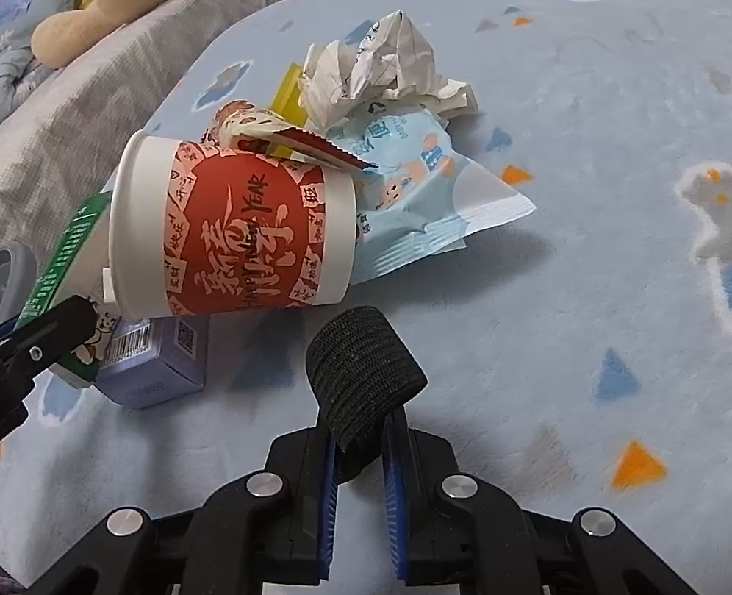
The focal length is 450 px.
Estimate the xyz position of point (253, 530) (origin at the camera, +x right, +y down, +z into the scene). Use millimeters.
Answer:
(-19, 39, 67)

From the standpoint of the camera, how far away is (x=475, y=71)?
249mm

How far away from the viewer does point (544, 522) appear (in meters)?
0.070

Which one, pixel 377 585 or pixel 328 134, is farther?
pixel 328 134

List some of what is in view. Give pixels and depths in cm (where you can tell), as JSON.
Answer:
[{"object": "black fabric band", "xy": [366, 367]}, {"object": "cup", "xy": [228, 234], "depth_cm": 13.6}, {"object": "blue packet", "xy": [420, 190], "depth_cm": 14.8}]

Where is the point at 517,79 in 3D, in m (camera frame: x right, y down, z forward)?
(0.089, -0.126, 0.231)

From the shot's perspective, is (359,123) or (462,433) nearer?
(462,433)

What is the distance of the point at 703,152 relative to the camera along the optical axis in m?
0.156

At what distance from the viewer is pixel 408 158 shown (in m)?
0.166

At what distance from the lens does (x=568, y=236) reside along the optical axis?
0.529 ft

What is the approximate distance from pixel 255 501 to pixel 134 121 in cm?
81.7

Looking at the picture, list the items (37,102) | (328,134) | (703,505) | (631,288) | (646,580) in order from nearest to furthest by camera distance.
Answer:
(646,580) → (703,505) → (631,288) → (328,134) → (37,102)

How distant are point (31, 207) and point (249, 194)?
603mm

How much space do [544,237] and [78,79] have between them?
0.809 metres

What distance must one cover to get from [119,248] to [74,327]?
51 millimetres

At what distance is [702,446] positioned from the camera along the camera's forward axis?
0.332ft

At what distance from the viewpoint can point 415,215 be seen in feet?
0.492

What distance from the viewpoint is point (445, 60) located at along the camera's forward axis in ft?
0.882
